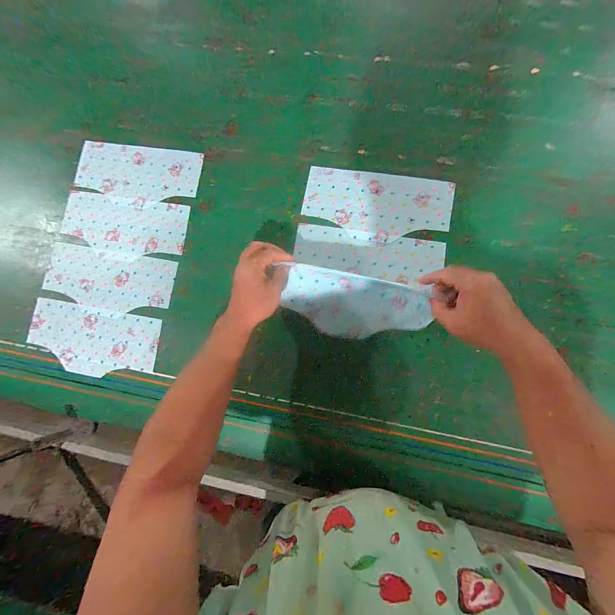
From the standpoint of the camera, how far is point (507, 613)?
0.21 meters

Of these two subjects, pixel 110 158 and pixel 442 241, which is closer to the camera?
pixel 442 241

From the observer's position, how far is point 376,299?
45.1cm

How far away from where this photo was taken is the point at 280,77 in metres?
0.57

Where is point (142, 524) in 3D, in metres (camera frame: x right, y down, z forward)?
(-0.168, 0.221, 0.268)

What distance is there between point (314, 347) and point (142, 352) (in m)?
0.35

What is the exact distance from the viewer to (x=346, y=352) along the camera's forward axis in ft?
1.65

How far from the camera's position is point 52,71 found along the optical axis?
70.3 centimetres

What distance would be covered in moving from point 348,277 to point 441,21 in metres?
0.57

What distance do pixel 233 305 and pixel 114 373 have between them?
13.43 inches

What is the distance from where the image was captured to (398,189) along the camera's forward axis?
517mm

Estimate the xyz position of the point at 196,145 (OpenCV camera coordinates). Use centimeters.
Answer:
(-23.9, -34.9, 56.7)

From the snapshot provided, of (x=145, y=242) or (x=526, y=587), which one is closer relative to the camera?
(x=526, y=587)

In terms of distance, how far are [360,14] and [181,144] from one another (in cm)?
44.4

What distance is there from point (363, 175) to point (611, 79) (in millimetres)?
508

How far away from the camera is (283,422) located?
0.51m

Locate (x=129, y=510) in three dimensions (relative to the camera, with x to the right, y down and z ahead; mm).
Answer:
(-185, 211, 273)

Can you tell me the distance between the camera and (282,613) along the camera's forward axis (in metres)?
0.23

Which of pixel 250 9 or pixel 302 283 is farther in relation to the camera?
pixel 250 9

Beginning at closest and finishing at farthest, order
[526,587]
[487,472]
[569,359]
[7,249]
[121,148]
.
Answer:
[526,587], [487,472], [569,359], [121,148], [7,249]

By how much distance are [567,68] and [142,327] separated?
97.9cm

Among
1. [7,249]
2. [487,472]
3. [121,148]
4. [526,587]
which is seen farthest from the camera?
[7,249]

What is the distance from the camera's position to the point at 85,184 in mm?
583
